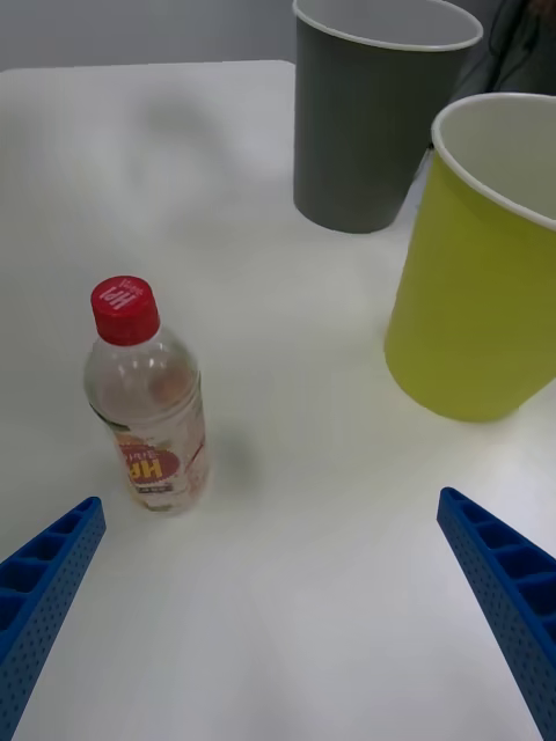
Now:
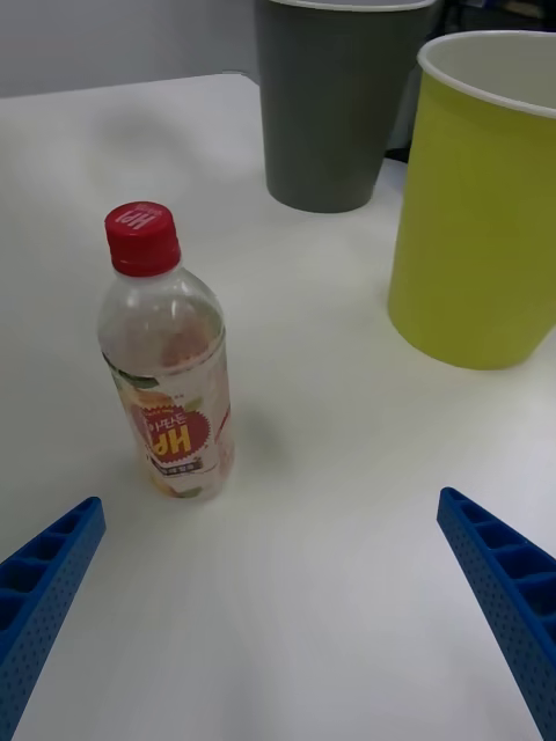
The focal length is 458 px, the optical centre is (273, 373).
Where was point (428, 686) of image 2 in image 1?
[339, 717]
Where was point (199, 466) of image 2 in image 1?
[170, 489]
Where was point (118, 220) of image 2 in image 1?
[102, 296]
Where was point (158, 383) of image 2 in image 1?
[130, 430]
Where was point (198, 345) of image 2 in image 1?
[169, 402]
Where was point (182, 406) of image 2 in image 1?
[153, 446]
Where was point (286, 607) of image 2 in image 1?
[229, 625]
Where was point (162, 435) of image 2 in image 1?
[135, 464]
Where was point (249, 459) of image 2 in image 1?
[222, 480]
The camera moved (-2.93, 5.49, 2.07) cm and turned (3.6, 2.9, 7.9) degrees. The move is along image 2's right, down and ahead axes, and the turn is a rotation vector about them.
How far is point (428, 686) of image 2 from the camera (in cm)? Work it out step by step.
Same point in image 1: (339, 717)
Lens distortion: too large to triangulate
Estimated depth ≈ 26.4 cm
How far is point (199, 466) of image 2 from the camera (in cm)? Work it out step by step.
Same point in image 1: (170, 489)
Lens distortion: small
Corrected for the turn = (170, 489) rotated by (-3.6, -2.9, -7.9) degrees = (163, 537)
Disparity in y = 537 − 466 = 71 px
Pixels from centre = 537 − 373 = 164 px
Depth = (focal length × move down − pixels from centre × move ahead) ÷ disparity = (458 × 5.49 − 164 × 2.07) ÷ 71 = (2514.42 − 339.48) ÷ 71 = 2174.94 ÷ 71 = 30.6 cm
